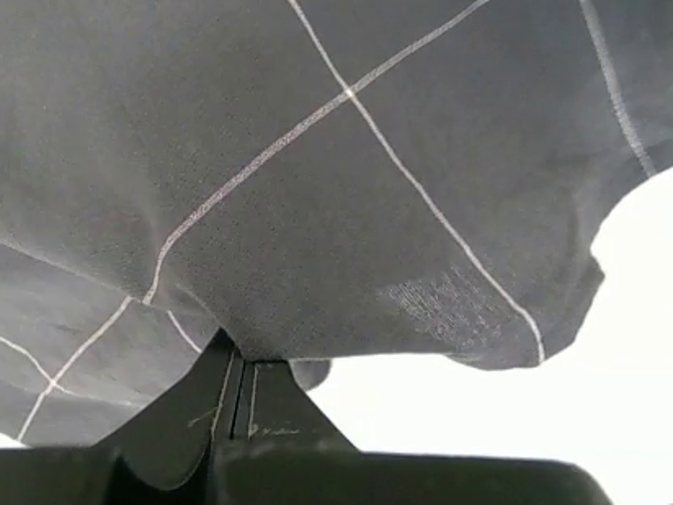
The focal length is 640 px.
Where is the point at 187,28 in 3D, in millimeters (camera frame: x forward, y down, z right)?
(143, -50, -34)

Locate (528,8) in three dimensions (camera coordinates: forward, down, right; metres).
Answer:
(0.155, -0.057, 0.044)

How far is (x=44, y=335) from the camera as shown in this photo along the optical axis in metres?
0.21

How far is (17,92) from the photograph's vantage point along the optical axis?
0.15 m

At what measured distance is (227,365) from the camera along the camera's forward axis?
11.3 cm

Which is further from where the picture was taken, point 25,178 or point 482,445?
point 482,445

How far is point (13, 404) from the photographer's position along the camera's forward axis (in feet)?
0.76

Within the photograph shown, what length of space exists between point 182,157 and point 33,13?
0.05m

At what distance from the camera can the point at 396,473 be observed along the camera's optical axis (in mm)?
33

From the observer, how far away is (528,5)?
0.15 m

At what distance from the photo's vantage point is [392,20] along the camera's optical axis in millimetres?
149

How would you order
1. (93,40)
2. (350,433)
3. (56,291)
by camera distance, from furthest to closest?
1. (350,433)
2. (56,291)
3. (93,40)

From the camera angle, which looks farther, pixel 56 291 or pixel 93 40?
pixel 56 291

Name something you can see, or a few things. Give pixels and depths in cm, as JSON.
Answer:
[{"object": "pillowcase", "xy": [239, 116], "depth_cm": 15.0}]

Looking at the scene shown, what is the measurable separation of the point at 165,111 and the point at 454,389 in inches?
8.69

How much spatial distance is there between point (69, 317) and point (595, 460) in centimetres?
29.0

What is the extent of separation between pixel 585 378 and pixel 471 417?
0.06m

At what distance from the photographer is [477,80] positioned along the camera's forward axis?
0.16 meters
